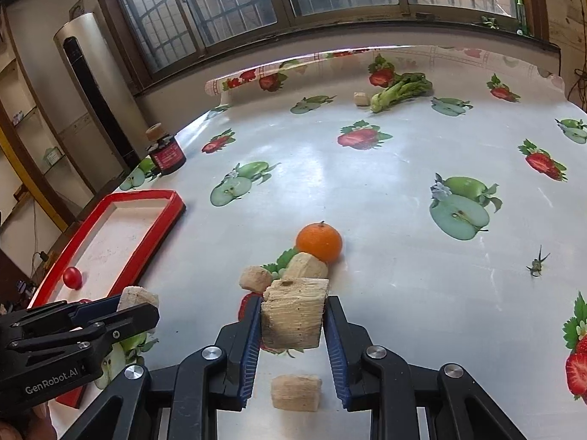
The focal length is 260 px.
**Shifting the tall air conditioner which way, left or right in the camera view, would widen the horizontal gap between it and the orange at pixel column 318, row 239?**
left

**If this photo were mirrored by mistake, on which side of the orange at pixel column 318, row 239 would the tall air conditioner appear, right or left?**
right

**If this photo were mirrored left to right, would the small red fruit at pixel column 72, row 277 end up on the left half?**
no

**Starting at the camera, which would the arm touch after the longer straight move, the tall air conditioner or the small red fruit at pixel column 72, row 277?**
the tall air conditioner

**If the tall air conditioner and the orange at pixel column 318, row 239 were slid sideways until both sat on one line of sight from the camera, which would be hidden behind the other, the orange at pixel column 318, row 239 or the tall air conditioner?**
the tall air conditioner

